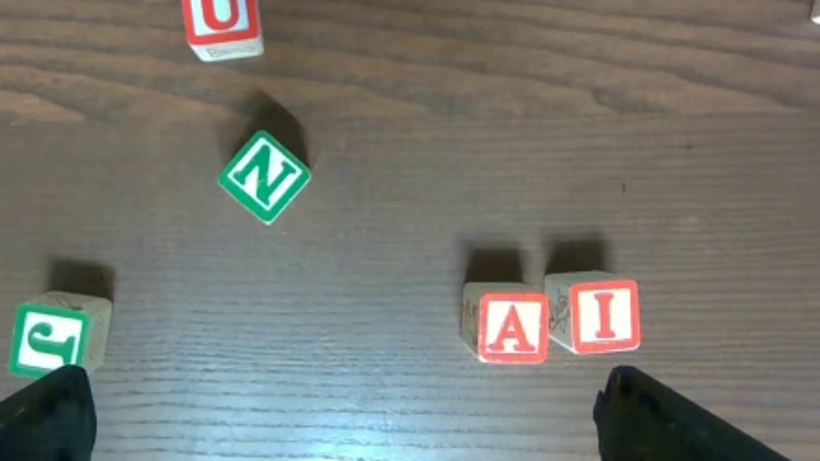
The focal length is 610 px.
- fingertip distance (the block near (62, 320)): 191mm
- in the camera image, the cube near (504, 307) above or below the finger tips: Above
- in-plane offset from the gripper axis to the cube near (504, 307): Right by 69mm and down by 85mm
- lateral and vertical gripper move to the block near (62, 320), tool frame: Left by 114mm and down by 86mm
